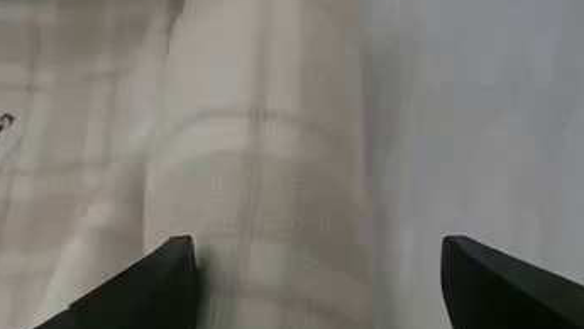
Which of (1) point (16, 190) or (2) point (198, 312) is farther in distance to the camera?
(1) point (16, 190)

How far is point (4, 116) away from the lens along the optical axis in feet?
0.687

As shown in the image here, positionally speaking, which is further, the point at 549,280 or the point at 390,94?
the point at 390,94

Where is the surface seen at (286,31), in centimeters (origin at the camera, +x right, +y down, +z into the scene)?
(-0.1, -3.4, 14.2)

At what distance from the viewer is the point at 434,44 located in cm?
19.6

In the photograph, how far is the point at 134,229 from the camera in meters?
0.175

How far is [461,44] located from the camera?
19.3 centimetres

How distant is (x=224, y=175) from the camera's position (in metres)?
0.122

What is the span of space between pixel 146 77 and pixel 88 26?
4.0 cm

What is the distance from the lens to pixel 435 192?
0.564 feet

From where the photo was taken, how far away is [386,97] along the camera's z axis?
0.625 ft

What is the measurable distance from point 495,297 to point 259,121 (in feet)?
0.211

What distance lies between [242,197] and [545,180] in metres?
0.099

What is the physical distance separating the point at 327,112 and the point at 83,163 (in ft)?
0.341

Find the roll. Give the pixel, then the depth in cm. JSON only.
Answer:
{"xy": [273, 204], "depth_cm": 11.8}

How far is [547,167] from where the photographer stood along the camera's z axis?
16.8 centimetres

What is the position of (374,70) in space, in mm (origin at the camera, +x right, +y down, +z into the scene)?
(29, -33, 197)
